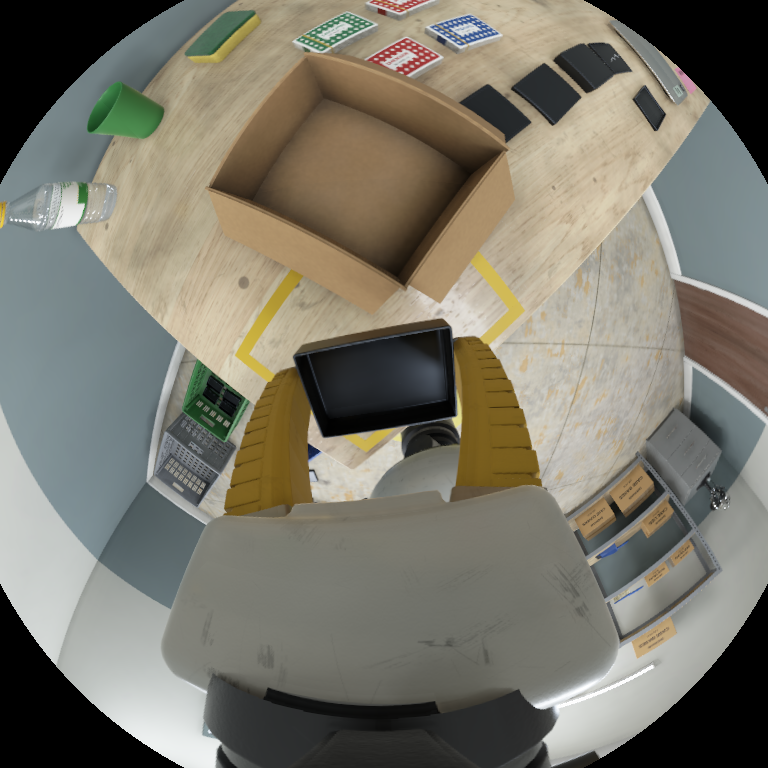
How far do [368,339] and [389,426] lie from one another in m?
0.062

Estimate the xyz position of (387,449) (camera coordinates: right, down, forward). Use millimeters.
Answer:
(19, 356, 1386)

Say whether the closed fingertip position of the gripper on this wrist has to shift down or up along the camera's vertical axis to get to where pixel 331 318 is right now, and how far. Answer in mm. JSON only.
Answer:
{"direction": "up", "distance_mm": 65}

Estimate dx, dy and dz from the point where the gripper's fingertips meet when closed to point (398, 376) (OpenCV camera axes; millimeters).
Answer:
(13, 3, 8)

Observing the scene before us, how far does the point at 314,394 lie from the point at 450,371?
9.2cm

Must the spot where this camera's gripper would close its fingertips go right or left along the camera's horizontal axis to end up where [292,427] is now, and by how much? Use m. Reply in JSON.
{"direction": "left", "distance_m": 0.037}

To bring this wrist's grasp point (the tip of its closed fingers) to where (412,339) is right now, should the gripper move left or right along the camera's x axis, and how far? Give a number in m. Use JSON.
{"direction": "right", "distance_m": 0.022}

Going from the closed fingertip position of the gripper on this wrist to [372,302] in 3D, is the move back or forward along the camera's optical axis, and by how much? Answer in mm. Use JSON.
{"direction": "forward", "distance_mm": 53}

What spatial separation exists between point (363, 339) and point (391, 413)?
0.211ft

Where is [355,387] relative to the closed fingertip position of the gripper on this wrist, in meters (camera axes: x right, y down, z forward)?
(-0.016, 0.010, 0.012)

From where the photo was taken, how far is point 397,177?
0.671ft

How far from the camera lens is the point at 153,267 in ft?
0.751

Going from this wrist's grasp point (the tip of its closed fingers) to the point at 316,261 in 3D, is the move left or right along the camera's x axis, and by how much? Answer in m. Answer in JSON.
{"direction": "left", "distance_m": 0.051}

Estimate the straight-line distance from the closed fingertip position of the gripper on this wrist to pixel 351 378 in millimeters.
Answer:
21

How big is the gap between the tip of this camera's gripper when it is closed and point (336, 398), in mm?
38

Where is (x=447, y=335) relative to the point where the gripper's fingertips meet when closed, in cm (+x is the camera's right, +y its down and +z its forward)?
(4.2, -2.1, -1.6)

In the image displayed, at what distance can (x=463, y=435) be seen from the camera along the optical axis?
82mm

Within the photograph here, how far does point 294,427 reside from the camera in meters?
0.115

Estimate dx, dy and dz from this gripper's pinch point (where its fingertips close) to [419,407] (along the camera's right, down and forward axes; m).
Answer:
(0.029, 0.025, 0.018)

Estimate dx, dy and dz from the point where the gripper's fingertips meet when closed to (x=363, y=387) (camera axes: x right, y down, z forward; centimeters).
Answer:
(-1.1, 1.0, 1.2)
